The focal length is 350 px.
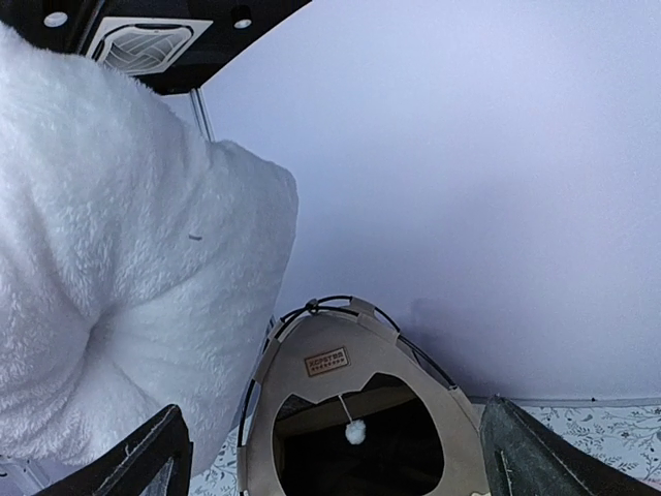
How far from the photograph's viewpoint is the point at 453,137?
0.58 metres

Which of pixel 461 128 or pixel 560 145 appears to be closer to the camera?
pixel 560 145

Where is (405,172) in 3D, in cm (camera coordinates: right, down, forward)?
(14.2, -14.4, 66.5)

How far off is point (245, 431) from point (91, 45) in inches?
99.27

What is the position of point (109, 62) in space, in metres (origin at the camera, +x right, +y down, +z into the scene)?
(-1.648, -1.360, 2.006)

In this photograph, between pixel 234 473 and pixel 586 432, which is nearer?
pixel 586 432

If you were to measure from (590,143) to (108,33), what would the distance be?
8.407 ft

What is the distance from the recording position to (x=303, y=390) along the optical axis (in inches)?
18.98

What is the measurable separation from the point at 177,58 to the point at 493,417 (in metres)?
3.15

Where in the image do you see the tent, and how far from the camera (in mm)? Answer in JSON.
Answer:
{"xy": [413, 367], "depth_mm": 473}

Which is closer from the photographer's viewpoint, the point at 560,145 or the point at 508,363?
the point at 560,145

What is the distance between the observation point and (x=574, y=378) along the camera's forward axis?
0.56 meters

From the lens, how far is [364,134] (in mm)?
692

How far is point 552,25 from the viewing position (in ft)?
1.34

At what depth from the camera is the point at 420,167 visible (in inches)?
25.29

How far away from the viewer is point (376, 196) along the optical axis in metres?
0.72

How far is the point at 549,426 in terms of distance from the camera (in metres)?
0.53

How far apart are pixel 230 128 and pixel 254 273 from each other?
29.51 inches
